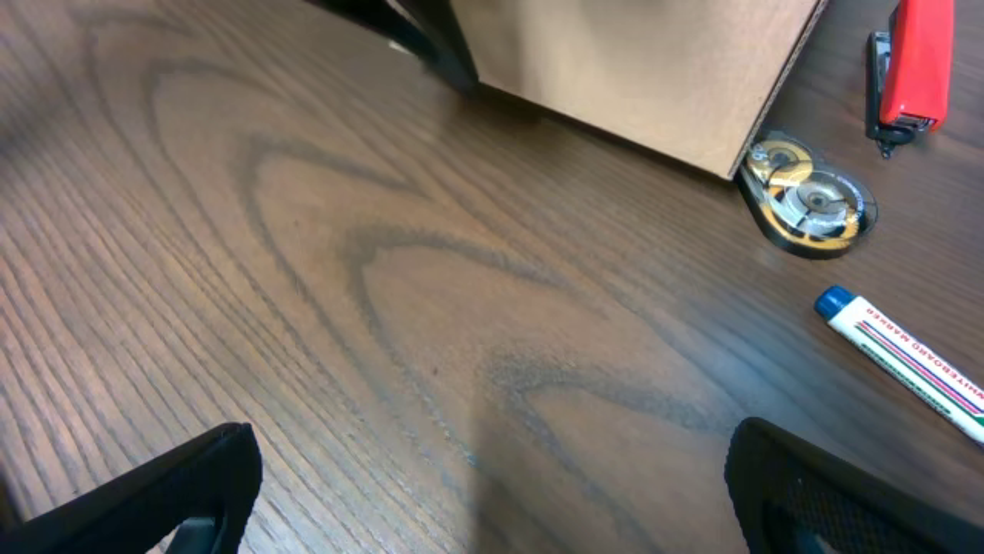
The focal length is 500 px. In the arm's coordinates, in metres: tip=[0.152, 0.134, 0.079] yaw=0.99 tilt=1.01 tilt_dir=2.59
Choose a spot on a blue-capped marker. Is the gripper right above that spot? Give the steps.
Blue-capped marker: at (924, 371)
Going straight down, the gripper lands at: (500, 520)
Gap right in the image ≈ 0.155 m
Gap up in the image ≈ 0.047 m
Image right, in the arm's axes = (cos(yaw), sin(yaw)) = (cos(0.99), sin(0.99)) = (0.549, 0.836)
Image up, in the arm's axes = (-sin(yaw), cos(yaw)) = (-0.836, 0.549)
Move = gap right * image right + gap up * image up = 0.155 * (0.549, 0.836) + 0.047 * (-0.836, 0.549) = (0.046, 0.155) m
Target = tip + move = (0.152, 0.134) + (0.046, 0.155) = (0.198, 0.289) m
Distance to move = sqrt(0.046^2 + 0.155^2) = 0.162 m
Lined up (within 0.02 m)? 0.162 >= 0.02, so no
